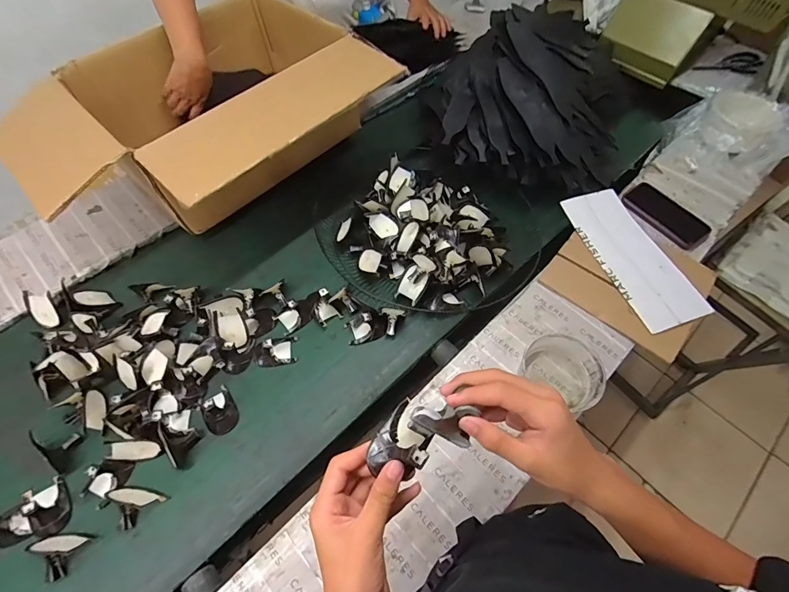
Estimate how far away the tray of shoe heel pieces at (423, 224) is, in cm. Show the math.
Edge pixels: (373, 180), (489, 306)
Actual size ≈ 33.7 cm
Size in the image = √((489 - 373)² + (306 - 180)²) = 171 px
Focal length ≈ 380 px
Depth = focal length · actual size / size in the image = 380 · 33.7 / 171 = 74.9 cm
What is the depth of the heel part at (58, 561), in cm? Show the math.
Edge pixels: (45, 568), (94, 537)
Actual size ≈ 7.6 cm
Size in the image = √((94 - 45)² + (568 - 537)²) = 58 px
Depth = focal length · actual size / size in the image = 380 · 7.6 / 58 = 49.8 cm
